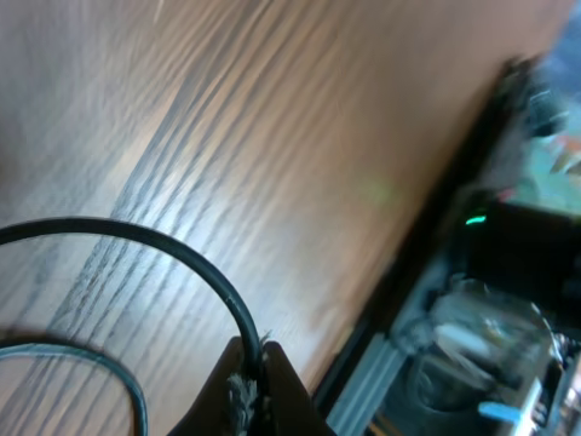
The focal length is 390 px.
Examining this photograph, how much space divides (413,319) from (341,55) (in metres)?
0.179

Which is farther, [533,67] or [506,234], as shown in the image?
[533,67]

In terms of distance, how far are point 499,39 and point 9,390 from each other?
1.235 feet

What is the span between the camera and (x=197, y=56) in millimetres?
143

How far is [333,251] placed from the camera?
24.1cm

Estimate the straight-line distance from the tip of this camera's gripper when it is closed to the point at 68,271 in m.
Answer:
0.079

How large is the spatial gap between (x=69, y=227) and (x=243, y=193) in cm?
7.5

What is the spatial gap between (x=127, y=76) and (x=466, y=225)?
23.8 cm

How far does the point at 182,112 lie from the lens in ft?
0.475

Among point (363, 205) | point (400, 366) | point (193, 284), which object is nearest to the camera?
point (193, 284)

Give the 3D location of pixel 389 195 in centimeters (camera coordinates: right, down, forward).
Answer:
(6.4, -1.5, 26.6)

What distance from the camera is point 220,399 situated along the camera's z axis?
2.48 inches

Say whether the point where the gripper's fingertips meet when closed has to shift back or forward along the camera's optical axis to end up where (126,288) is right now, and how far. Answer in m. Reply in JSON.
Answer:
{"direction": "forward", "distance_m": 0.054}

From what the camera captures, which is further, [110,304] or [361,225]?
[361,225]

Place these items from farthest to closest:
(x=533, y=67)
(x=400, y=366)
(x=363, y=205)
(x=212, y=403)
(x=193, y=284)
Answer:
(x=533, y=67)
(x=400, y=366)
(x=363, y=205)
(x=193, y=284)
(x=212, y=403)

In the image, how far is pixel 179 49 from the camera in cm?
13.7

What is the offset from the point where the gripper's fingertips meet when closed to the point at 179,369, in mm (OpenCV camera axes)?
(-44, 37, 85)

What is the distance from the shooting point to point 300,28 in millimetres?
174

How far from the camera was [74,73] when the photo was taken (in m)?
0.115

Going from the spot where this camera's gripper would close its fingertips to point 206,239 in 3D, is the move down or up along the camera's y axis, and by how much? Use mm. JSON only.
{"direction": "up", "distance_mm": 25}

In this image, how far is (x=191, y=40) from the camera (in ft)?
0.459

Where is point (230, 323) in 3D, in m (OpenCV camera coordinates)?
(-0.030, 0.053, 0.196)

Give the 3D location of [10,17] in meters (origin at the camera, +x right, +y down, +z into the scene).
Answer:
(-0.076, -0.055, 0.101)

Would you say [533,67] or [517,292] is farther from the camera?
[533,67]

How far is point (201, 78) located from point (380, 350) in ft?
0.723

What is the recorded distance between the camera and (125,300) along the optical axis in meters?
0.150
